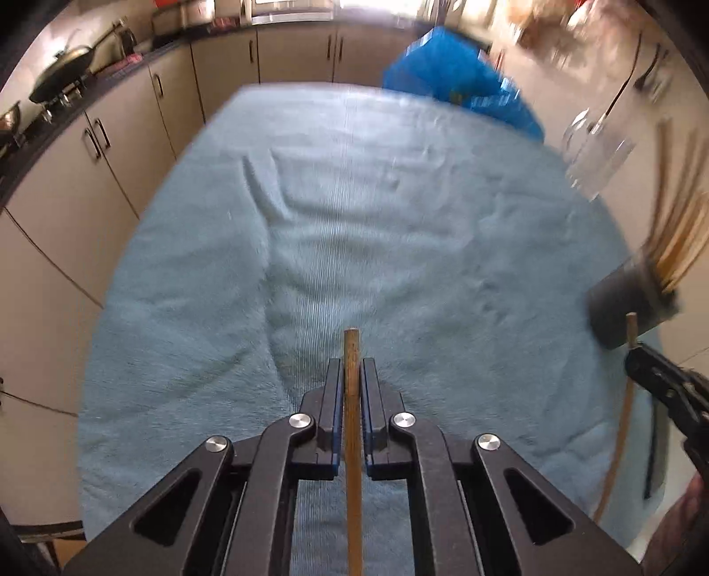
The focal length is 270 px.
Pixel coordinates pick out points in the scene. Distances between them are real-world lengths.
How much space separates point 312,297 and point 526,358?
16.9cm

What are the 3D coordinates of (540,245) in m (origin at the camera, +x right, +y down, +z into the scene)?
(0.202, -0.054, 0.237)

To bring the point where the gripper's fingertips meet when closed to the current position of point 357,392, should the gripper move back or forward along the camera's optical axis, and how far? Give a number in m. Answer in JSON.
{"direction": "back", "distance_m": 0.020}

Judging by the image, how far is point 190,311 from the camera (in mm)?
163

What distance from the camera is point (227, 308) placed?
0.550ft

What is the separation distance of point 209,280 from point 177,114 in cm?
131.9

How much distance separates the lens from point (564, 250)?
242 mm

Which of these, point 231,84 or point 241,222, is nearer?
point 241,222

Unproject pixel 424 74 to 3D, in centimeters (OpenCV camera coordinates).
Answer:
(17.6, -54.1, 48.3)

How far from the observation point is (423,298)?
0.189 meters

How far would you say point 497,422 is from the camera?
0.153 meters

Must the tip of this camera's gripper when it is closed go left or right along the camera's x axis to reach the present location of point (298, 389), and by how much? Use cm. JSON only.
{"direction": "left", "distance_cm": 3.1}

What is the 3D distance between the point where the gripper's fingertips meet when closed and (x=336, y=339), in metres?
0.040

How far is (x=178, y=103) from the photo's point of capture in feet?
2.774

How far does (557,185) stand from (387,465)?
45.8 cm

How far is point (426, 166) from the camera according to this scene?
26.5 centimetres

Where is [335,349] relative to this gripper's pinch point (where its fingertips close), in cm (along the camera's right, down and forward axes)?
(-1.0, -0.2, 3.5)

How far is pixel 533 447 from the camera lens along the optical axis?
0.473ft

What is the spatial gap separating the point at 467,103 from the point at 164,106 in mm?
1187

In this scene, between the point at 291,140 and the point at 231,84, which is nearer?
the point at 291,140

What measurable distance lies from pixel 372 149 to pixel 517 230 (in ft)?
0.584

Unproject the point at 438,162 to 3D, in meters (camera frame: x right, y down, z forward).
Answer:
(0.098, -0.153, 0.274)

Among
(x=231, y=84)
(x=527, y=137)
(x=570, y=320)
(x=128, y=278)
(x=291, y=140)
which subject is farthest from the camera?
(x=231, y=84)

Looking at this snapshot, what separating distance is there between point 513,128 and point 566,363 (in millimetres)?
516

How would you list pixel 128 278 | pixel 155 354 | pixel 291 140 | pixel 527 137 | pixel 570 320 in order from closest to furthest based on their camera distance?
pixel 155 354 < pixel 128 278 < pixel 570 320 < pixel 291 140 < pixel 527 137

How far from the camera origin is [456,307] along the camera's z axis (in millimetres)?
190

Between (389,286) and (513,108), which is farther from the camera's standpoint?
(513,108)
